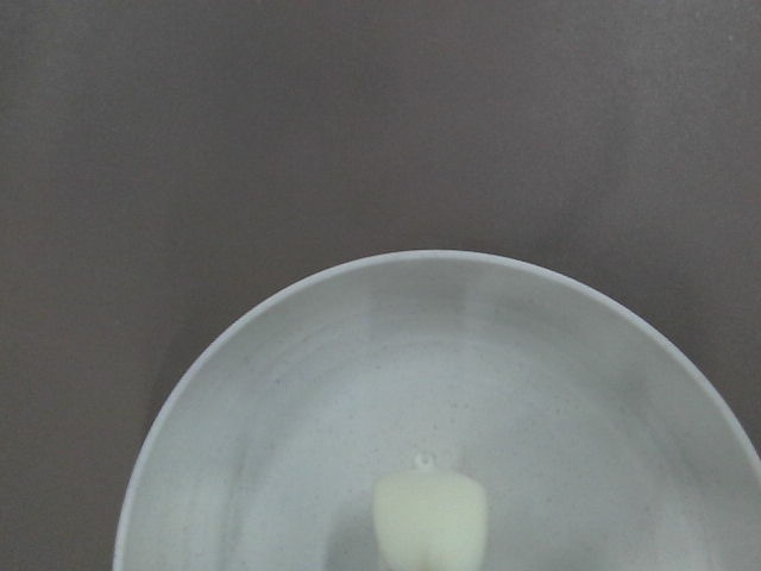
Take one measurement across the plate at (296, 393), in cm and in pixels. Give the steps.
Actual size ~ 17.0 cm
Edge pixels: (161, 411), (729, 411)
Size in the image = 729 - 161 = 568 px
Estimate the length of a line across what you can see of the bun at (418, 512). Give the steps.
Actual size ~ 3.5 cm
Edge pixels: (372, 512), (488, 512)
Size in the image = 488 - 372 = 116 px
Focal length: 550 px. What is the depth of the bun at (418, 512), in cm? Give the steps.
Depth = focal length * actual size / size in the image = 550 * 3.5 / 116 = 16.6 cm
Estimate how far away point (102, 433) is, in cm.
20.5
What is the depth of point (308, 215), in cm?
20.6
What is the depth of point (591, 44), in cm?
20.1
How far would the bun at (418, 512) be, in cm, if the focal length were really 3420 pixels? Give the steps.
Depth = focal length * actual size / size in the image = 3420 * 3.5 / 116 = 103.2 cm
